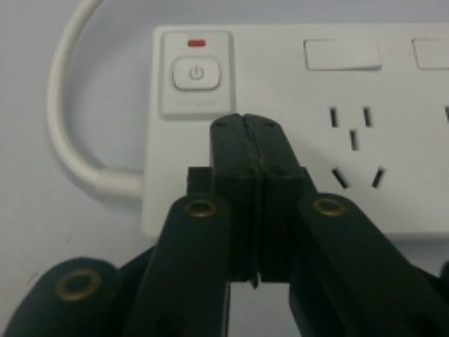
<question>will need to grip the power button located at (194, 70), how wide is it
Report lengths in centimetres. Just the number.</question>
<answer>1.8</answer>
